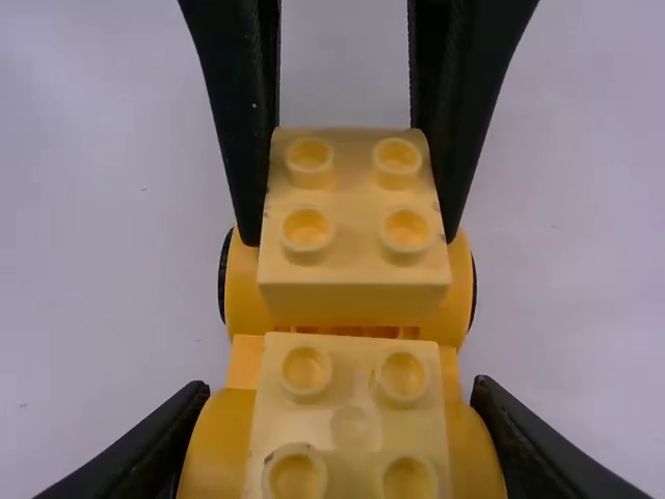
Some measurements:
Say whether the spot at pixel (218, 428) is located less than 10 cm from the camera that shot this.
Yes
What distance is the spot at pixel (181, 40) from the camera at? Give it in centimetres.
18.5 cm
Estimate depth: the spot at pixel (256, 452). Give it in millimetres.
64 mm
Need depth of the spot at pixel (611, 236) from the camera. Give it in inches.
5.4 in
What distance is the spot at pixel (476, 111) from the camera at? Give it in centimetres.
6.9 cm
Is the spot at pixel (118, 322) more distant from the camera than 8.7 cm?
Yes
